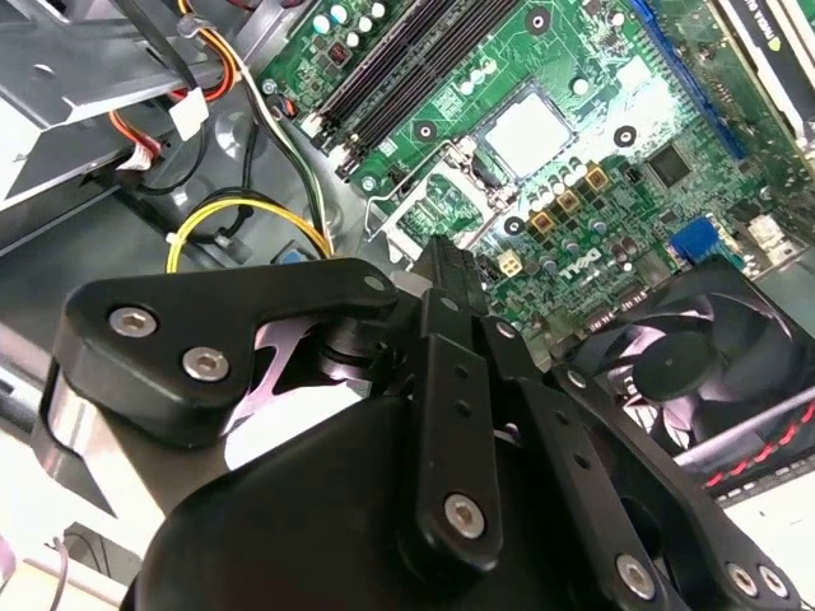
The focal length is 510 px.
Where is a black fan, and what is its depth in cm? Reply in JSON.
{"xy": [706, 355], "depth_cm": 21.0}
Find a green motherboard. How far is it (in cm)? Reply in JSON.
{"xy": [558, 134], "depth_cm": 26.5}
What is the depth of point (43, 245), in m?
0.243
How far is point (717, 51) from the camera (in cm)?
19.4
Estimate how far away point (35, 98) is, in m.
0.141
